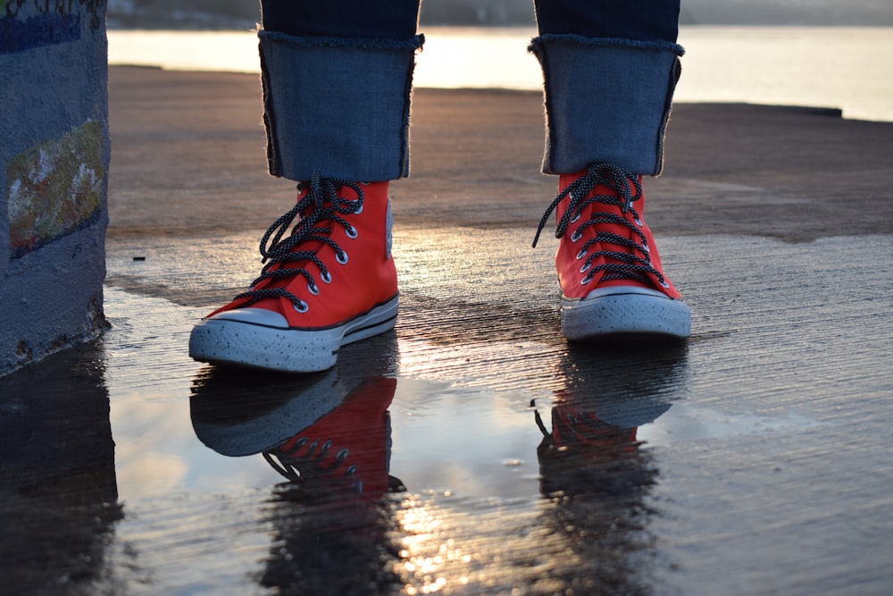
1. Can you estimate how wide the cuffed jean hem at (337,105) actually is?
Around 0.13 meters.
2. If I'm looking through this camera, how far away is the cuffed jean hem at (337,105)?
Around 1.40 meters.
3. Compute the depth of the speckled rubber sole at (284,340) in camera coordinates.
Around 1.30 meters.
